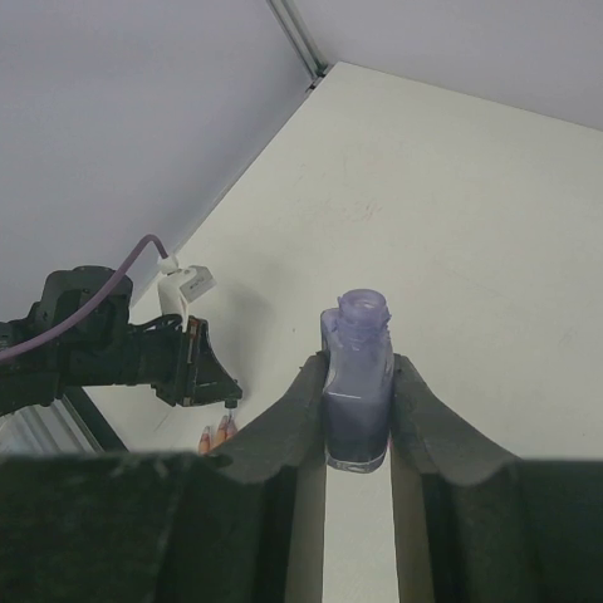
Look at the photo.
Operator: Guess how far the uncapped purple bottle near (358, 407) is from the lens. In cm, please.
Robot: 11.7cm
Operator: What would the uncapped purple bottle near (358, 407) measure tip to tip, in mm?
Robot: 48mm
